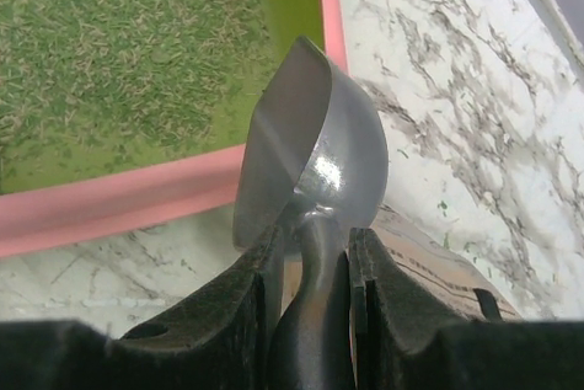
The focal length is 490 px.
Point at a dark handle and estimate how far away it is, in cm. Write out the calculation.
Position in the image: (309, 364)
Edges: (271, 349), (348, 340)
Size in pixels = √((348 - 271)² + (349 - 340)²) = 78 px
True size ≈ 1.7 cm
Distance = focal length · true size / size in pixels = 490 · 1.7 / 78 = 10.7 cm
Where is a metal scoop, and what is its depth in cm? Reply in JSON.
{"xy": [315, 166], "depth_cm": 15.8}
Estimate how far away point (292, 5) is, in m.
0.429
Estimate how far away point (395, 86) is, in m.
0.509
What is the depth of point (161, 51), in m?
0.413
